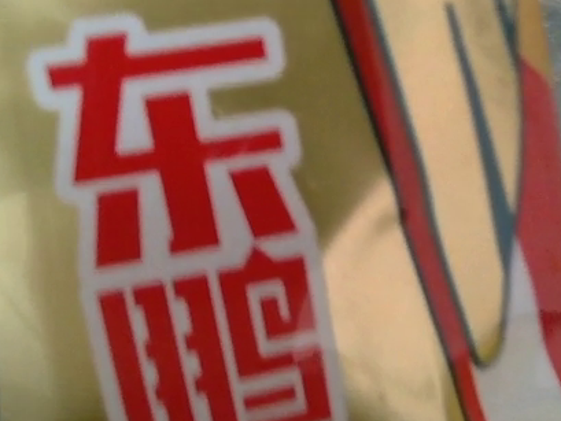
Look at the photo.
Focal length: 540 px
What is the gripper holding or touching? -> Can't tell, no gripper is visible
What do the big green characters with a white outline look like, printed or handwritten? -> Printed, but they're red, not green
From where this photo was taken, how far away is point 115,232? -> approximately 3.6 centimeters
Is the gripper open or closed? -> Can't tell, its fingers aren't in view
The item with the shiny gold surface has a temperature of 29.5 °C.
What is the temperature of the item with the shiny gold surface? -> 29.5 °C
